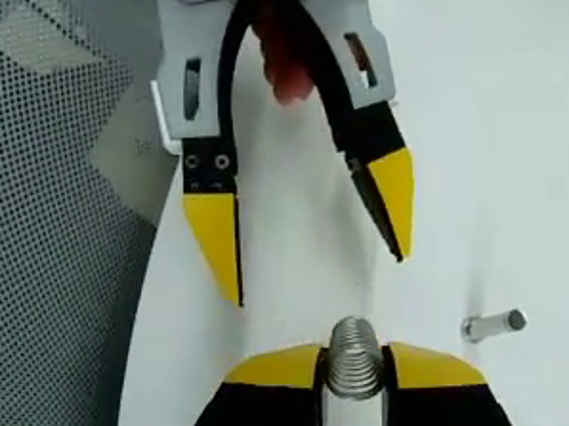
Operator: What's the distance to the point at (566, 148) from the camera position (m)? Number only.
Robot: 0.258
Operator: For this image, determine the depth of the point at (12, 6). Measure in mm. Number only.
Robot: 161
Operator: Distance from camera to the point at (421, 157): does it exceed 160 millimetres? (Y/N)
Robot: Y
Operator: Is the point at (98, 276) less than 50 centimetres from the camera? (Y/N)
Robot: Y
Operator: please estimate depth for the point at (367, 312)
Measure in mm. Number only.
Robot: 229
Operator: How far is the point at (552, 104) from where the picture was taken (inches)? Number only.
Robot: 10.8
